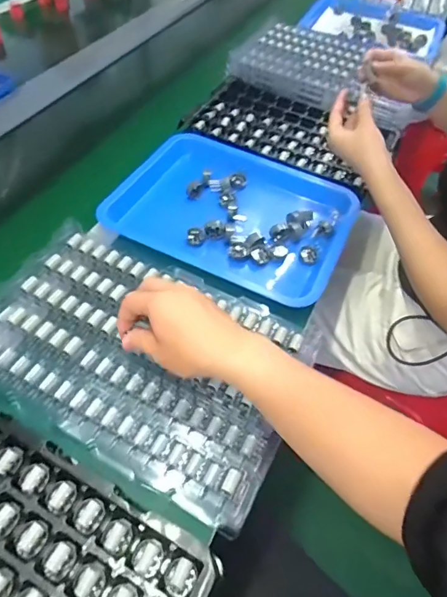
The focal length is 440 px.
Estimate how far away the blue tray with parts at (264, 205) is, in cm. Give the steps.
Endpoints: (127, 176), (336, 265)
Real span ≈ 34.2 cm
Span in the image = √((336 - 127)² + (265 - 176)²) = 227 px
Distance = focal length × real span / span in the image = 440 × 34.2 / 227 = 66.3 cm
